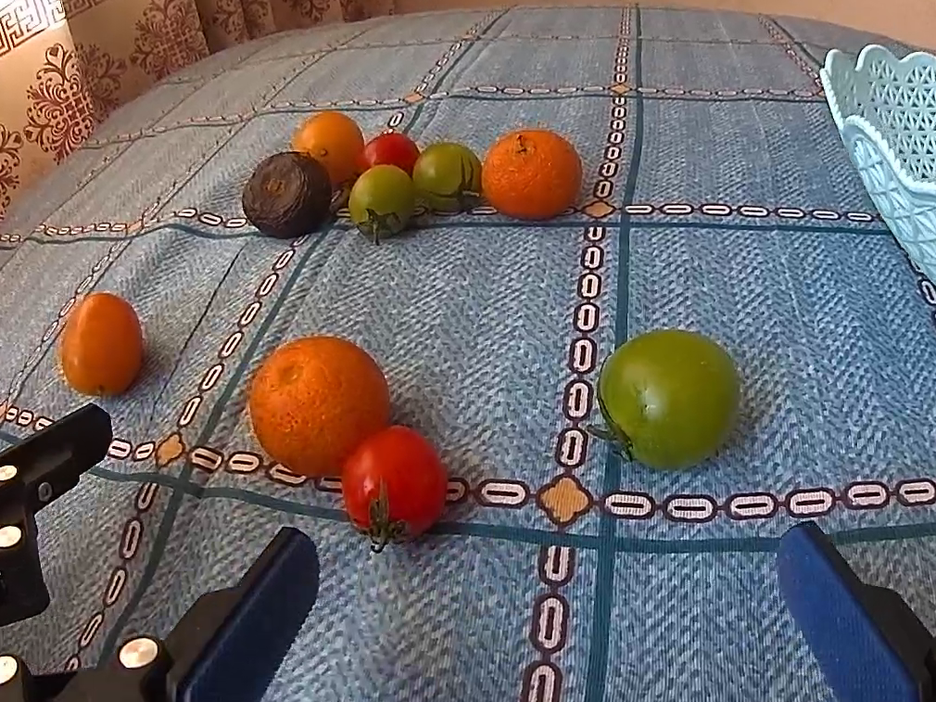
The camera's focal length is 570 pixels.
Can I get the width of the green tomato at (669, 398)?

3.5 cm

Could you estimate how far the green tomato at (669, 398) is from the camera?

12.9 cm

